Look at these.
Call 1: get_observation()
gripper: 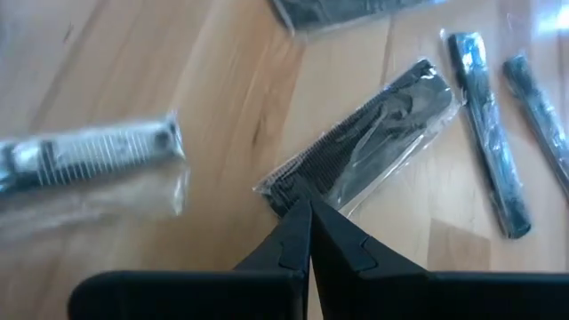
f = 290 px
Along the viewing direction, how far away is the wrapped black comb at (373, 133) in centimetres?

approximately 13.5 centimeters

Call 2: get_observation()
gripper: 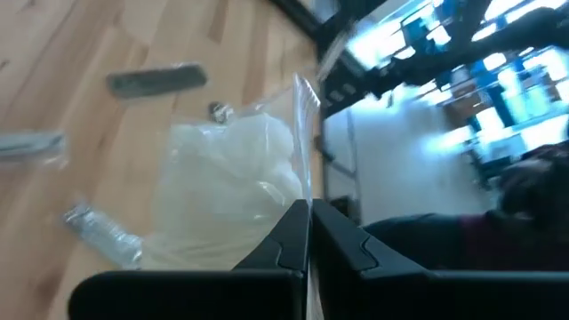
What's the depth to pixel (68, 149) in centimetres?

approximately 24.4 centimeters

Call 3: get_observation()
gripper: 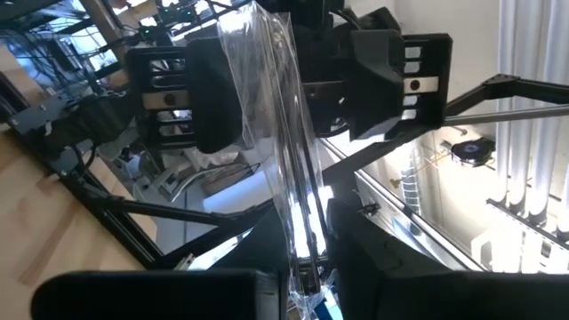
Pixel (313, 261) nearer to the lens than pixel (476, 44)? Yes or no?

yes

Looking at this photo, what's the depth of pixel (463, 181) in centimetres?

approximately 289.1 centimeters

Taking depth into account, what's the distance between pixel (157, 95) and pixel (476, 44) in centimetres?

approximately 256.0 centimeters

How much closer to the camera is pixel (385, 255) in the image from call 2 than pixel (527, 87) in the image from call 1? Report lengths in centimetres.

11.4 centimeters

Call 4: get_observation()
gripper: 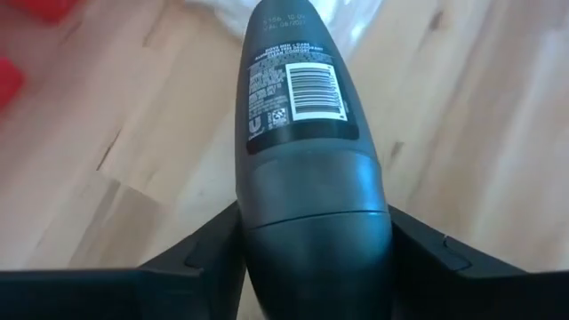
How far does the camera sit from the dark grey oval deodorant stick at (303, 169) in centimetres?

approximately 7.7 centimeters

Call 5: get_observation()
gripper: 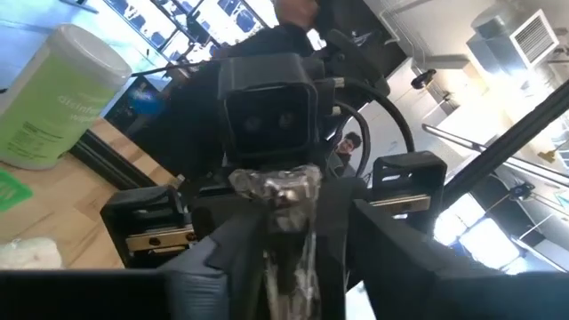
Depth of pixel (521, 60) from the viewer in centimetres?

approximately 223.5 centimeters

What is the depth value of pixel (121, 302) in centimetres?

approximately 3.5 centimeters

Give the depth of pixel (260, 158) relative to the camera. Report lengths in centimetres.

approximately 16.9 centimeters

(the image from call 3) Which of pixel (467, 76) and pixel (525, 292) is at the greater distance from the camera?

pixel (467, 76)

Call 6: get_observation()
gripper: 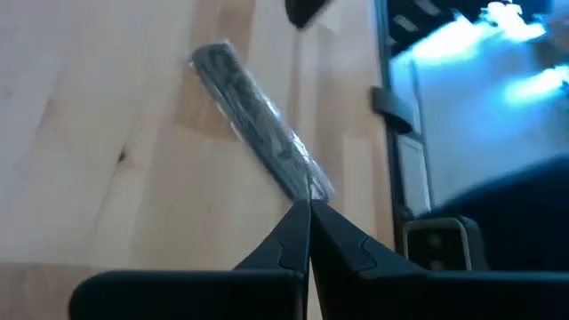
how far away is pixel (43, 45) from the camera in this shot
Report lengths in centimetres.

approximately 12.8 centimeters

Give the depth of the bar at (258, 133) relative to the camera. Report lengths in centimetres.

approximately 18.0 centimeters

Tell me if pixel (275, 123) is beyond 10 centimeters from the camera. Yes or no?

yes

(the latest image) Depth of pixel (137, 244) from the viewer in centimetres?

approximately 12.7 centimeters

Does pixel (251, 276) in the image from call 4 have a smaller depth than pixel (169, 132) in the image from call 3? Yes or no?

yes

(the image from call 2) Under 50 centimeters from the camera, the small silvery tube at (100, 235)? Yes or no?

yes

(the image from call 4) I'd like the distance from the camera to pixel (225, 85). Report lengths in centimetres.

approximately 13.9 centimeters

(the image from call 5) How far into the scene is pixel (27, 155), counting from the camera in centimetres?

approximately 42.7 centimeters

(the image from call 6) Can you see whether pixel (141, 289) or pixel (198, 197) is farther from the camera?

pixel (198, 197)

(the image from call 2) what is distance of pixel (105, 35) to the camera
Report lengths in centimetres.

approximately 30.4 centimeters

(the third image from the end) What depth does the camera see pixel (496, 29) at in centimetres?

approximately 15.3 centimeters

